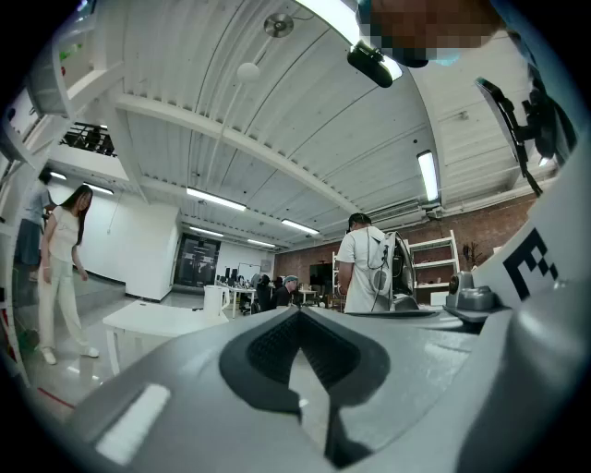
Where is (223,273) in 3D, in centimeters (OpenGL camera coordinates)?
(-273.6, -131.0, -469.8)

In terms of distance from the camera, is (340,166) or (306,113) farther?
(340,166)

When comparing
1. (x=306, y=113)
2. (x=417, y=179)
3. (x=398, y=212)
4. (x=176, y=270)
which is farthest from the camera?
(x=176, y=270)

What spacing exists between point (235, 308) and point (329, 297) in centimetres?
294.3

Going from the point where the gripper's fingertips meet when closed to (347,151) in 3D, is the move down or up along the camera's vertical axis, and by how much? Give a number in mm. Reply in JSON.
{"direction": "up", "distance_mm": 1309}

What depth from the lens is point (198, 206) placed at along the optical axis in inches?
139.10

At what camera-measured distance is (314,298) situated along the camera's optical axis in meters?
4.303

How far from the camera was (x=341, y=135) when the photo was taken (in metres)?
1.528

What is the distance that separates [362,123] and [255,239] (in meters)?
4.925

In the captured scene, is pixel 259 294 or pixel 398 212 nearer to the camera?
pixel 259 294

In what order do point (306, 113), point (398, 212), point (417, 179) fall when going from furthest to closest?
point (398, 212) → point (417, 179) → point (306, 113)

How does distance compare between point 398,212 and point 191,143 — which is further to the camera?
point 398,212

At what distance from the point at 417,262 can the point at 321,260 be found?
2959 millimetres

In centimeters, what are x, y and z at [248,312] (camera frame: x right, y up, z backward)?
(-143.1, -219.2, -370.9)

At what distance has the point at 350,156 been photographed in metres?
1.853

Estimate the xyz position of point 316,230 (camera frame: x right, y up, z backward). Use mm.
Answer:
(521, 217, -3863)

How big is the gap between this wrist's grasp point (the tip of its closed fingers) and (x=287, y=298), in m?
2.148

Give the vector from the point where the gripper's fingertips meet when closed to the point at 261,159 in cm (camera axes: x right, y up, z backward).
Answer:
(-50.8, 115.8, -166.0)

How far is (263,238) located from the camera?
18.319 feet

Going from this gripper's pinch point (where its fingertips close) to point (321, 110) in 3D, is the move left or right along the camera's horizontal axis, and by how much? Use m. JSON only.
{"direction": "right", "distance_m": 0.265}

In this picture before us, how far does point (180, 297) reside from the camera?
12.432ft

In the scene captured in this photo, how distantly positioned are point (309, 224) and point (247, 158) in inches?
111.05

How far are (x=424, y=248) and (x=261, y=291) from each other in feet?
11.932

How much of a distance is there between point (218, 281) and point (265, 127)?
5.035m

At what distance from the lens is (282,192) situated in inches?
113.60

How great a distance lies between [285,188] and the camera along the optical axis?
275.1 centimetres

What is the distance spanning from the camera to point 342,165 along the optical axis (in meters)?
2.047
